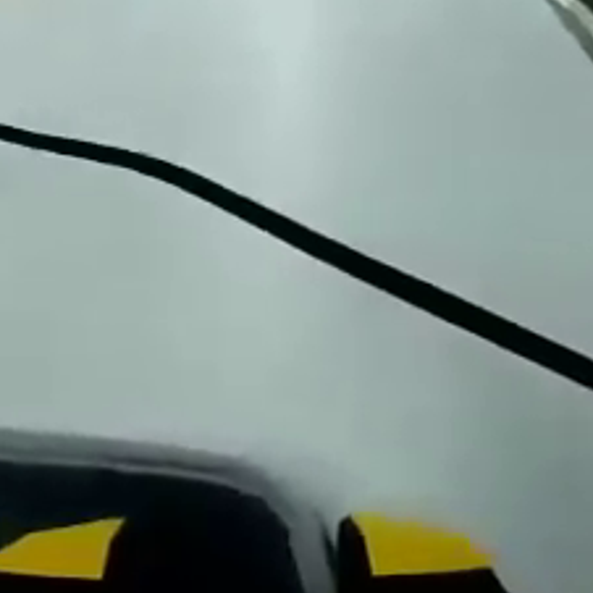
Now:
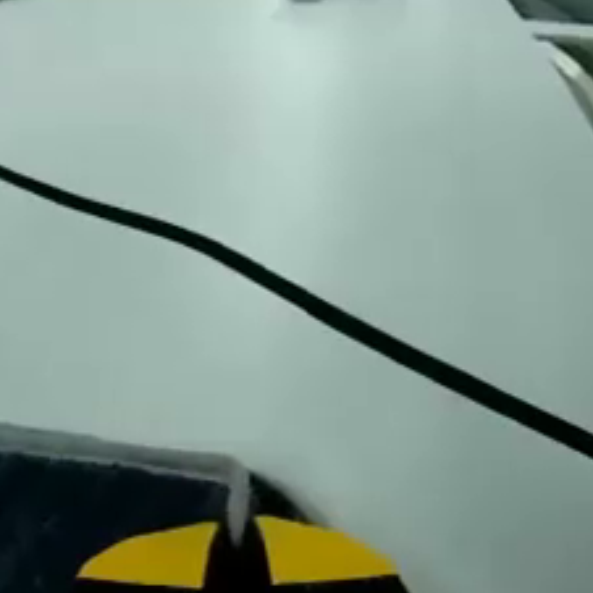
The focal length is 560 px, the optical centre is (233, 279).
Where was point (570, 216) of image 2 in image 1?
[573, 139]
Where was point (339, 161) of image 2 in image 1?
[322, 106]
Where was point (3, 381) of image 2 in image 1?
out of view
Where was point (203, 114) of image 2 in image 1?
[176, 75]
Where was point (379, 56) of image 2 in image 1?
out of view
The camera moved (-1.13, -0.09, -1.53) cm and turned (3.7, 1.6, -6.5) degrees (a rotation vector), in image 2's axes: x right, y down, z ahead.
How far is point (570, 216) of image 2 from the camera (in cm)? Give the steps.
Match in image 1: (573, 139)
Lens distortion: too large to triangulate
Estimated depth ≈ 23.4 cm
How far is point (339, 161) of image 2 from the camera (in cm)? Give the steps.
Match in image 1: (322, 106)
Lens distortion: too large to triangulate
Estimated depth ≈ 28.8 cm
